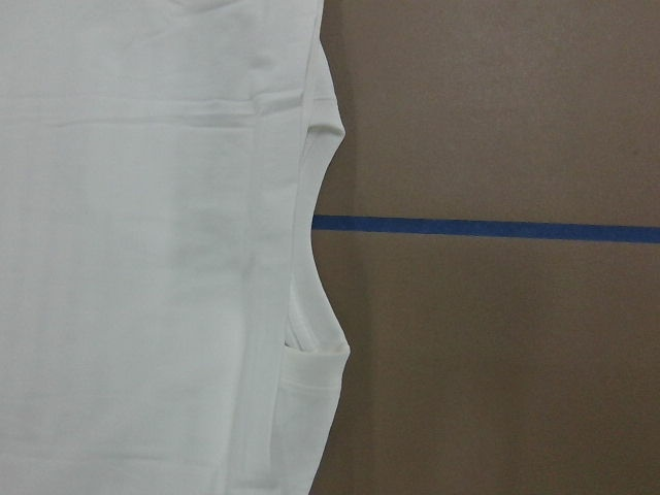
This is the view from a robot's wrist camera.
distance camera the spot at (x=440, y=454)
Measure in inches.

Looks like 11.0 inches.

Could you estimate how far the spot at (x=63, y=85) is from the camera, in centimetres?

35.4 centimetres or so.

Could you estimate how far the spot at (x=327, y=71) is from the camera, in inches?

It's about 13.1 inches away.

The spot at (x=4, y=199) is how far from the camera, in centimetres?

It's roughly 34.2 centimetres from the lens.

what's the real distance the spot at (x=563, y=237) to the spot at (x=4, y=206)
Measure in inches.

It comes to 15.0 inches.

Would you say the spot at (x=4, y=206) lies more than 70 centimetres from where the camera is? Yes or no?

no

